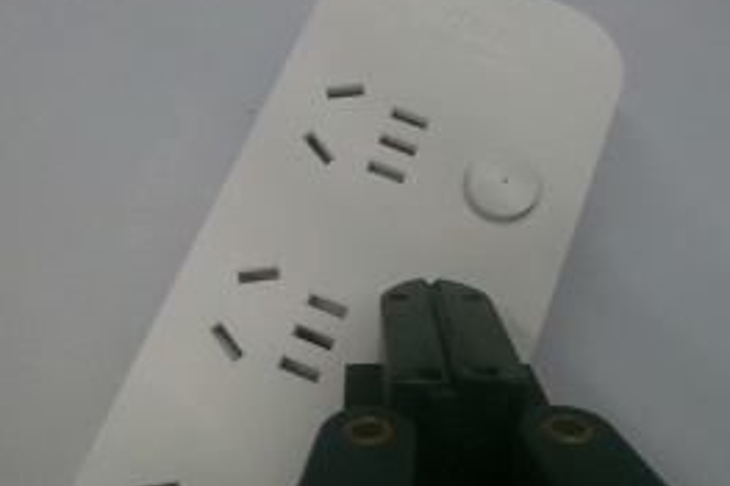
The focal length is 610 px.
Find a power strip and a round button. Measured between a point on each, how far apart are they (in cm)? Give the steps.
Power strip: at (414, 165), depth ~ 11.9 cm
Round button: at (503, 187), depth ~ 11.7 cm
Gap in the image plane ~ 1.8 cm
Depth gap = 11.9 - 11.7 = 0.2 cm
Distance = sqrt(gap in the image plane**2 + depth gap**2) = sqrt(1.8**2 + 0.2**2) = 1.8 cm
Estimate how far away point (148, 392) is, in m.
0.11
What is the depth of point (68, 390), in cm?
13.7
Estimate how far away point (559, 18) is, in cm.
12.8
